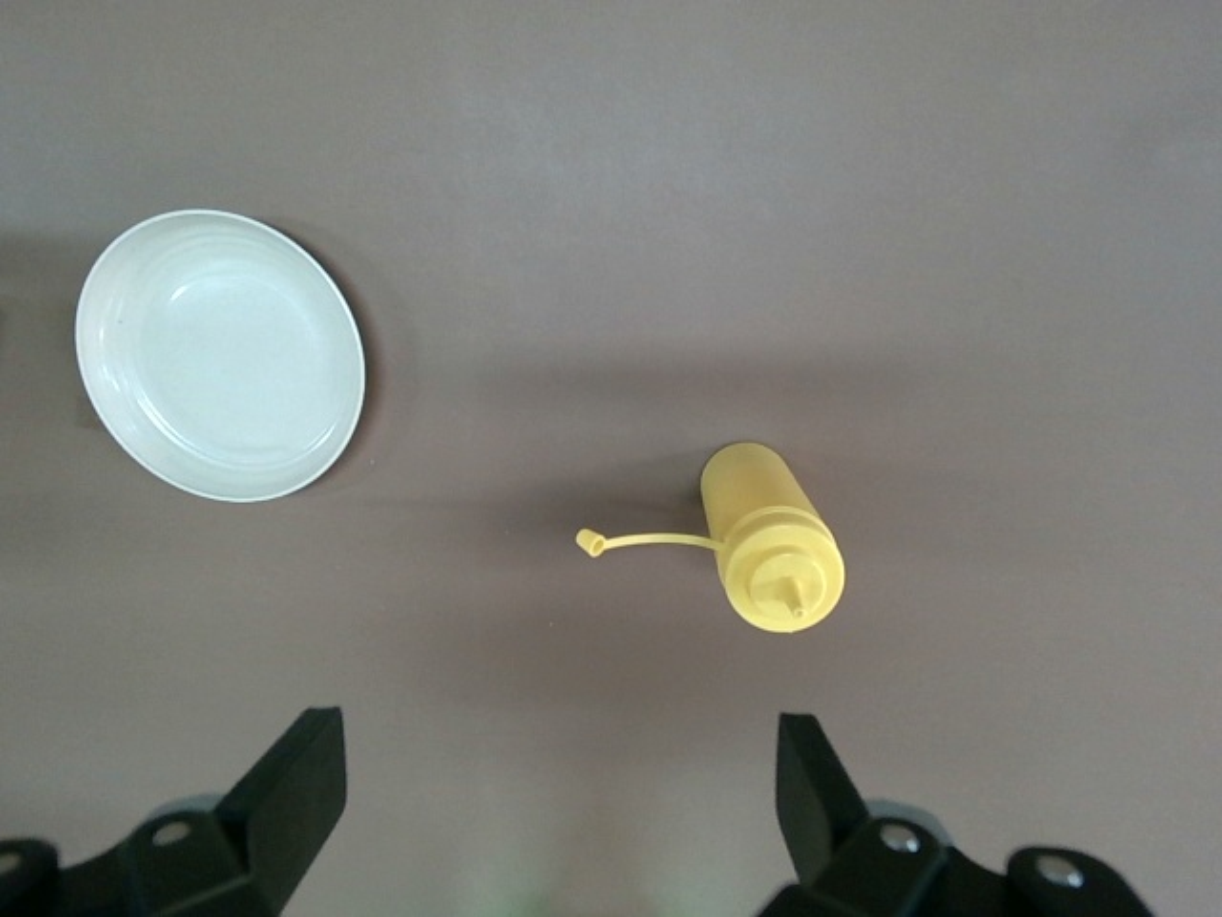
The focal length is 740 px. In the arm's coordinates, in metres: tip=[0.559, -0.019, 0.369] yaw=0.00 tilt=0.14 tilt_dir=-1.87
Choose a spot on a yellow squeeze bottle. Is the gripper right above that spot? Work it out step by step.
Yellow squeeze bottle: at (778, 554)
Going straight down, the gripper lands at: (615, 417)
Gap right in the image: about 0.082 m
Gap up in the image: about -0.030 m
Image right, in the arm's axes = (cos(yaw), sin(yaw)) = (cos(0.00), sin(0.00)) = (1.000, 0.000)
Image up, in the arm's axes = (-sin(yaw), cos(yaw)) = (0.000, 1.000)
Move = gap right * image right + gap up * image up = 0.082 * (1.000, 0.000) + (-0.030) * (0.000, 1.000) = (0.082, -0.030) m
Goal = tip + move = (0.559, -0.019) + (0.082, -0.030) = (0.641, -0.049) m
Length of the move = sqrt(0.082^2 + (-0.030)^2) = 0.087 m
Lined up (within 0.02 m)? 0.087 >= 0.02, so no
